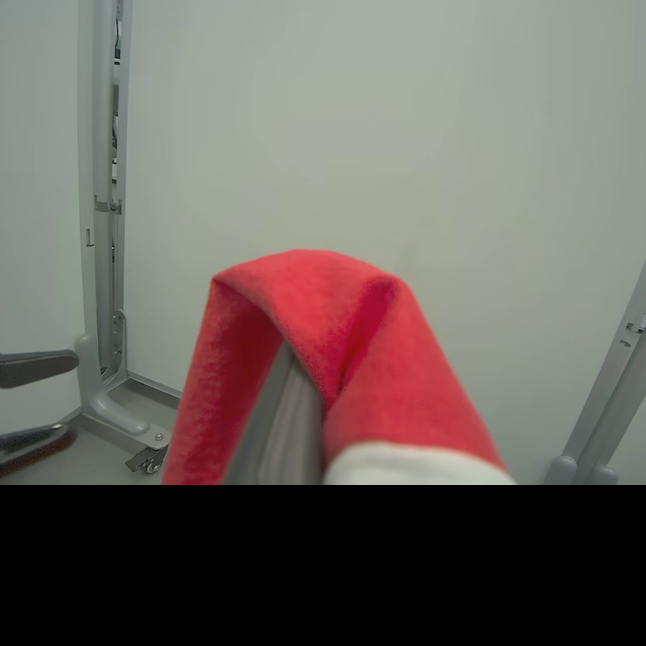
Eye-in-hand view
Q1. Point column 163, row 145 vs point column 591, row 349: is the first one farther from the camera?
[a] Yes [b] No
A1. a

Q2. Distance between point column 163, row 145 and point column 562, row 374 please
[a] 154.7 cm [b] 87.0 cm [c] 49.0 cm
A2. b

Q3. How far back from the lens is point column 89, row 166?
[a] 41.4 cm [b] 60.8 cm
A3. b

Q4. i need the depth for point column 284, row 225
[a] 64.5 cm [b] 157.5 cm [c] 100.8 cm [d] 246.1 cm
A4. a

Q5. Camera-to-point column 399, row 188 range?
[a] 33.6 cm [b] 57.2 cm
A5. b

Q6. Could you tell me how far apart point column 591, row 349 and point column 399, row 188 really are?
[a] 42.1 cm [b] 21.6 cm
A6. a

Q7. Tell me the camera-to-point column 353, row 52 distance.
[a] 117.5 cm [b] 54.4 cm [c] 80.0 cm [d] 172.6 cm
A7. b

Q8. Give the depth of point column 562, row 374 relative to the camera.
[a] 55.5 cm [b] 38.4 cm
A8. a

